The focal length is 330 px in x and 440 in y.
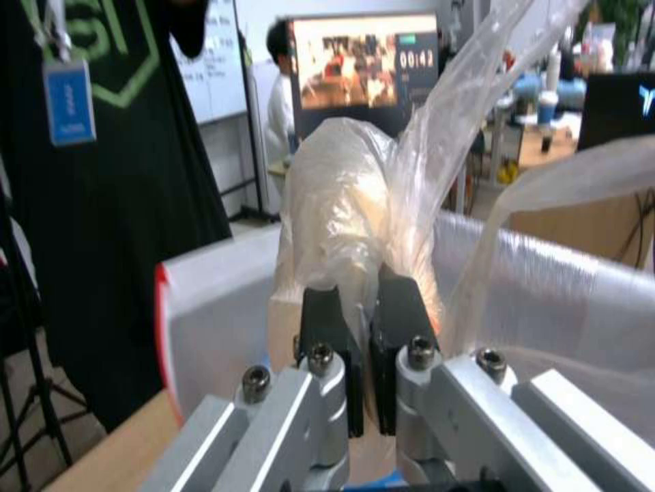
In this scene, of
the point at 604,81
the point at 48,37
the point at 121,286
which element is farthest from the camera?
the point at 604,81

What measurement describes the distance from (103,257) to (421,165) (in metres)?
0.658

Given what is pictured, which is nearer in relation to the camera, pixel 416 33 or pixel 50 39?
pixel 50 39

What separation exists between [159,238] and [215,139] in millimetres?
2947

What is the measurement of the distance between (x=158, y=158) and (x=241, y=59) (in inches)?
116.99

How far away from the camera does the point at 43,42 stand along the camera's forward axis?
52.9 centimetres

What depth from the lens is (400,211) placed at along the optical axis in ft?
0.476

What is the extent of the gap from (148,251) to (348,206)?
23.95 inches

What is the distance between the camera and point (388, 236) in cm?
14.2

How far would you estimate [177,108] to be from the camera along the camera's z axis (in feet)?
2.162

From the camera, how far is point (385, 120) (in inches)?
54.30

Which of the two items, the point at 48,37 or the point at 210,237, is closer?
the point at 48,37

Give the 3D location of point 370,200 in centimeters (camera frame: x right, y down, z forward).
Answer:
(1.9, -1.6, 14.4)

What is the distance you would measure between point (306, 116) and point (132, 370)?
92.1 cm

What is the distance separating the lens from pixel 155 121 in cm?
62.0

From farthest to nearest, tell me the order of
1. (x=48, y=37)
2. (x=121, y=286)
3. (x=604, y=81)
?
(x=604, y=81) → (x=121, y=286) → (x=48, y=37)

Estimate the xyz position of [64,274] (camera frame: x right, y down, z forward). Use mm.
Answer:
(-482, 31, 613)

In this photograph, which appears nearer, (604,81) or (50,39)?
(50,39)

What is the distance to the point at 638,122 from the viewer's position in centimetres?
119.5

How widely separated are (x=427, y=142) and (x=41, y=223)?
2.292 feet

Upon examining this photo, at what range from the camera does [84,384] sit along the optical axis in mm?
657

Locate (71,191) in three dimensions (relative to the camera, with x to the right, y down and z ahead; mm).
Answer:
(-444, -78, 582)

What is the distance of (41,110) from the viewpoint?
1.791ft
